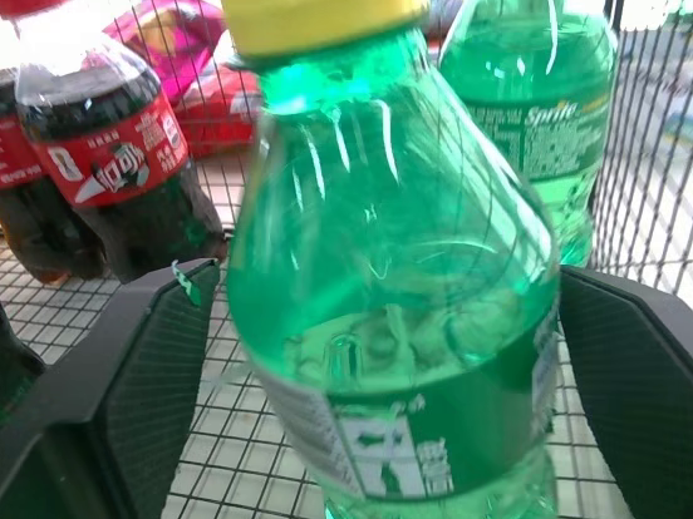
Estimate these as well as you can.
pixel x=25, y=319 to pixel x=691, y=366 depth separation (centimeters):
22
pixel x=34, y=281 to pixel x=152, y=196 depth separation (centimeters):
8
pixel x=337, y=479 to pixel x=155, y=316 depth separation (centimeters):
2
